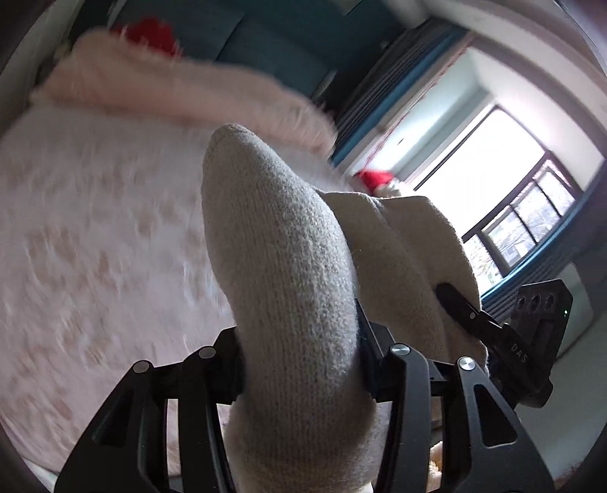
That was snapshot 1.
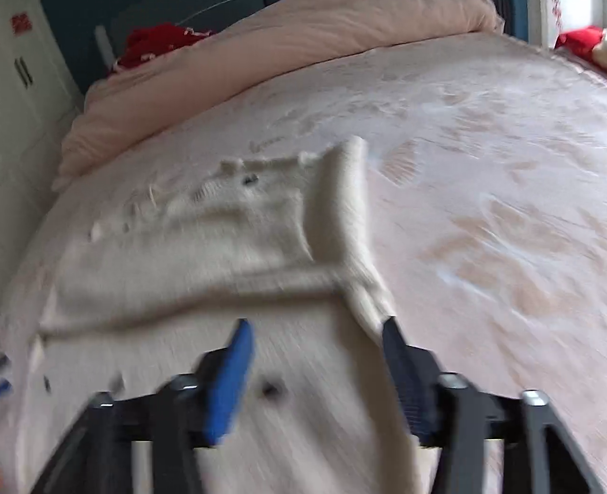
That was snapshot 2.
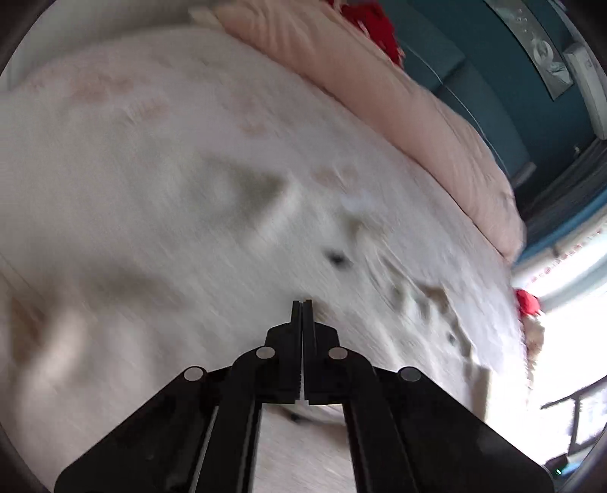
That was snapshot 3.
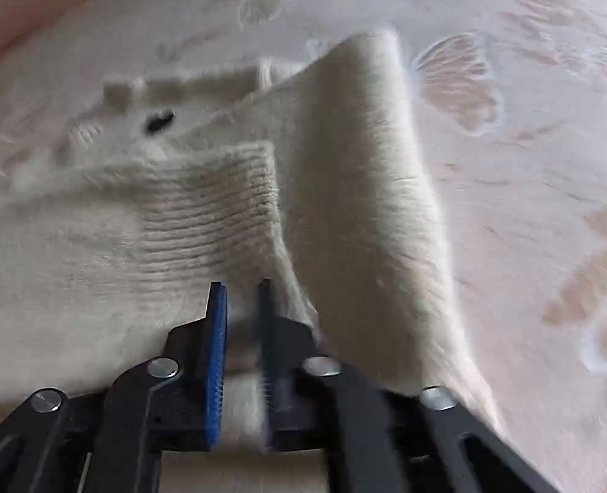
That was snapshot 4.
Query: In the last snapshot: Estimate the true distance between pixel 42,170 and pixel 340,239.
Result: 23.5cm
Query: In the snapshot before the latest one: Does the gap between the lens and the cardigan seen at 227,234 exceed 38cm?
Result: no
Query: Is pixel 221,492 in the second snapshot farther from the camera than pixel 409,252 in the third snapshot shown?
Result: no
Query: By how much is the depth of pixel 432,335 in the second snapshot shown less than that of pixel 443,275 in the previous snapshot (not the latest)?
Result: 15.8cm
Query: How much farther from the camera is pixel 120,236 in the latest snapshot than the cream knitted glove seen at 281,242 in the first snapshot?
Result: 8.1cm
